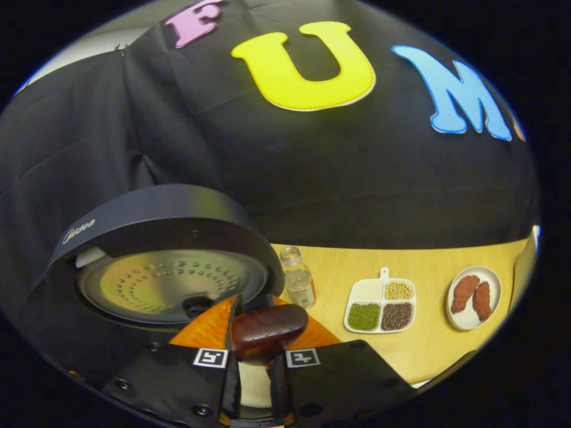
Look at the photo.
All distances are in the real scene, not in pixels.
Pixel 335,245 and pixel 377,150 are 13 inches apart.
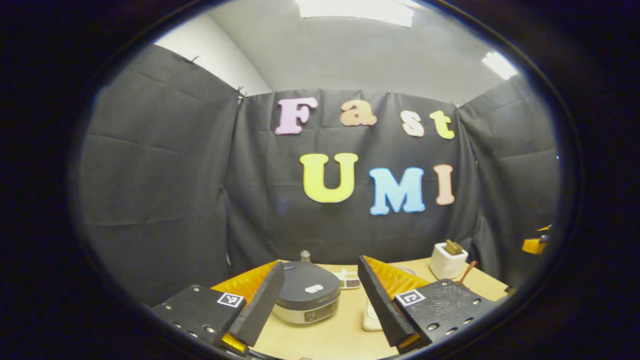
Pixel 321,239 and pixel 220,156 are 37 inches apart.
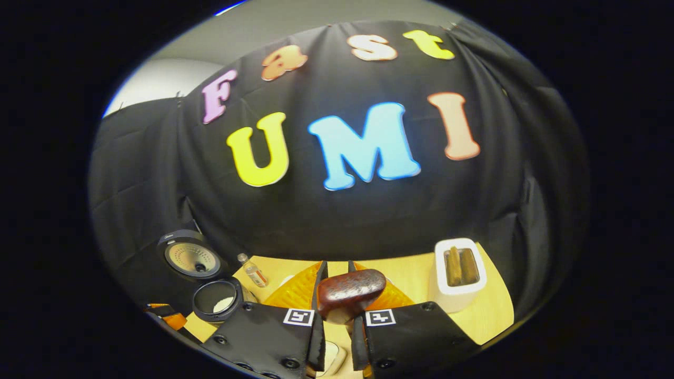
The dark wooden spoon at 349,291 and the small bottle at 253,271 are 25 inches apart.
